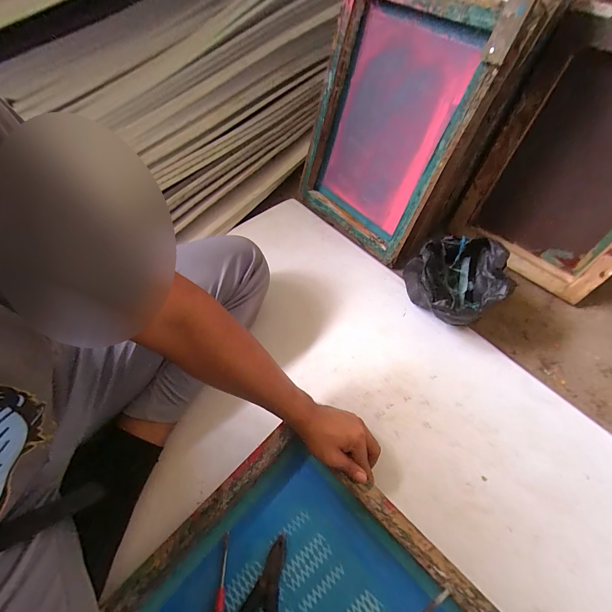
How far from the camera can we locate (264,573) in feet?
1.413

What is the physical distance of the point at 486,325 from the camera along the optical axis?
62.5 cm

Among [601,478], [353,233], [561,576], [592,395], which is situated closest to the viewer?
[561,576]

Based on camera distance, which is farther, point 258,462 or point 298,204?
point 298,204

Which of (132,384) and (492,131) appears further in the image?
(492,131)

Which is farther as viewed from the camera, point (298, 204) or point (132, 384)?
point (298, 204)

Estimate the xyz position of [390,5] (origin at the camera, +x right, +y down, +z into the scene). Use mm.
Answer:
(134, -475, 489)

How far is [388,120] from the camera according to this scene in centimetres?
61.8

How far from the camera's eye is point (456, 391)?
0.541 meters

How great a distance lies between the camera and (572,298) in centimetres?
62.9

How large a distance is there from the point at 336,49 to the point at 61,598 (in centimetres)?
92.6

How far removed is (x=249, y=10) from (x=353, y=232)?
1.549 feet

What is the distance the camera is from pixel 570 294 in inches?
24.67

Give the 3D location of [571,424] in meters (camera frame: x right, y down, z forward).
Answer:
(0.421, 0.188, 0.490)

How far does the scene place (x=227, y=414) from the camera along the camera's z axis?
53.3cm

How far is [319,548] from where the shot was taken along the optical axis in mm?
443

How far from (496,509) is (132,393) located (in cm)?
57.0

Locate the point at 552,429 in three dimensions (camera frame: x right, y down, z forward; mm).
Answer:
(389, 195, 489)

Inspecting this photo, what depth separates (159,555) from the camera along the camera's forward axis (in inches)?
16.36

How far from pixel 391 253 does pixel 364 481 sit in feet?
1.511

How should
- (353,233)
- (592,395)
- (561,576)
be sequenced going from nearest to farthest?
(561,576), (592,395), (353,233)

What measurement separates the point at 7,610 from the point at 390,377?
54.4cm

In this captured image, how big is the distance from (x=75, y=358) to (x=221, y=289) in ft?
0.733
